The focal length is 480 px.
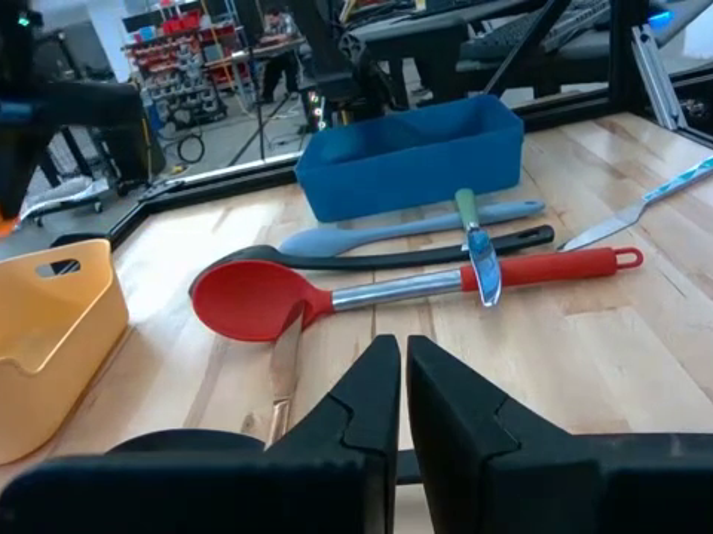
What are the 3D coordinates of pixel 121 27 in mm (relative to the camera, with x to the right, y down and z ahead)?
(-2140, -2178, 4351)

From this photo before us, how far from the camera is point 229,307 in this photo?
0.373 meters

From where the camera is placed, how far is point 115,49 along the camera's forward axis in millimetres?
4363

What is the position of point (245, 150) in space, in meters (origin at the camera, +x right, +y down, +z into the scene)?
(-1.041, -1.095, 4.529)

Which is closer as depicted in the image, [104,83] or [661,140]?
[104,83]

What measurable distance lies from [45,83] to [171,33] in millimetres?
4947

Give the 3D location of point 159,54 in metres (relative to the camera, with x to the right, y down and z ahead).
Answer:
(-1.868, -2.020, 4.550)

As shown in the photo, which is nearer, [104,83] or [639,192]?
[104,83]

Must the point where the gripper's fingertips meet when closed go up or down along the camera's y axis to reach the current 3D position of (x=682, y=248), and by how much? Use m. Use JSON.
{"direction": "up", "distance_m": 0.034}

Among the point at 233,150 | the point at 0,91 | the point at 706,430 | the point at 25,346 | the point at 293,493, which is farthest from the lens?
the point at 233,150

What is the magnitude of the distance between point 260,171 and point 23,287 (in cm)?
39.4

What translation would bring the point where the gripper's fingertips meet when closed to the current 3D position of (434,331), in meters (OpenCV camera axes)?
(0.045, 0.026, 0.234)

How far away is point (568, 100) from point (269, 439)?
66.6 cm

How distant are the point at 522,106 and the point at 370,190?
1.181 ft

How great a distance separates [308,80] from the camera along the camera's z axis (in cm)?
64.6

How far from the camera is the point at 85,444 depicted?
0.326 m

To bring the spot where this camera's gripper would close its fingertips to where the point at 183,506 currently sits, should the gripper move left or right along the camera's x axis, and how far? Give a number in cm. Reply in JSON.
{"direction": "left", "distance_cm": 2.3}

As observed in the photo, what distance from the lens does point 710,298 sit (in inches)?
12.09

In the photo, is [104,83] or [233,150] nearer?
[104,83]

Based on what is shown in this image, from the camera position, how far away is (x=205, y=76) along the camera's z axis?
4.764 meters

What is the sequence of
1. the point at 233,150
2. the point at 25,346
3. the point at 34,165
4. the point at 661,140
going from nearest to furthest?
the point at 34,165
the point at 25,346
the point at 661,140
the point at 233,150

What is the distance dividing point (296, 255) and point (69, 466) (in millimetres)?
446

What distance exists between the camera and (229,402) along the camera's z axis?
0.330 m

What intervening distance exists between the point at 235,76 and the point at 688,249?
510.2 cm

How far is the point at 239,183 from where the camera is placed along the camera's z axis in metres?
0.742

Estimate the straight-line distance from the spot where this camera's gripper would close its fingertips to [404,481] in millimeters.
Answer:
160

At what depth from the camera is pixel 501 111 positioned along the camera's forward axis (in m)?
0.581
